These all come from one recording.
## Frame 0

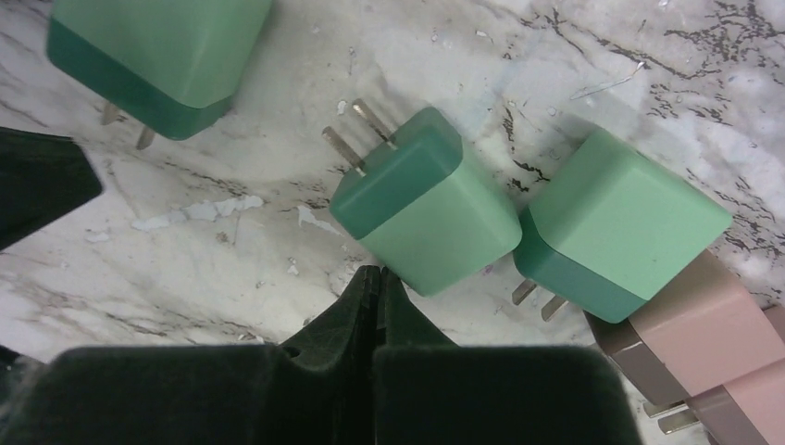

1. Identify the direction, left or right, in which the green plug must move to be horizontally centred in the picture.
Left
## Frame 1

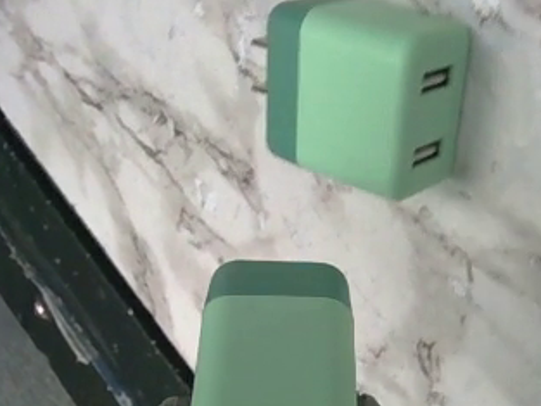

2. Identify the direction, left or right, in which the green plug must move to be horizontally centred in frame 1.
Left
